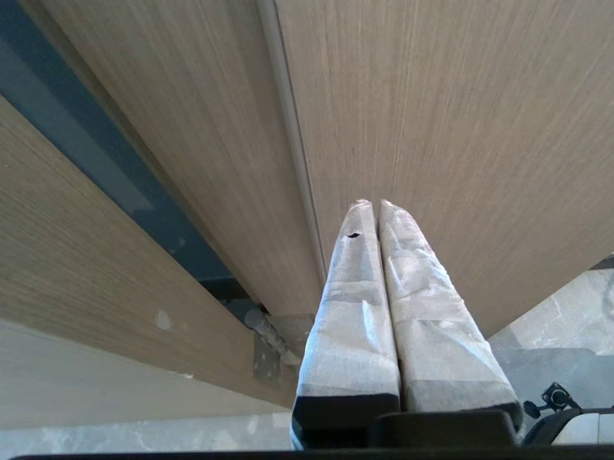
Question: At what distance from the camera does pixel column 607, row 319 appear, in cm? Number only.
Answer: 67.1

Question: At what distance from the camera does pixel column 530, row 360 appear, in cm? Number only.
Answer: 65.7

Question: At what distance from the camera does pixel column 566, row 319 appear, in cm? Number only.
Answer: 68.0

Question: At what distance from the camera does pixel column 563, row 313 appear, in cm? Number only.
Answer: 68.5

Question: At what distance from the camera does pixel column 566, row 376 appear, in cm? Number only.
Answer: 64.2

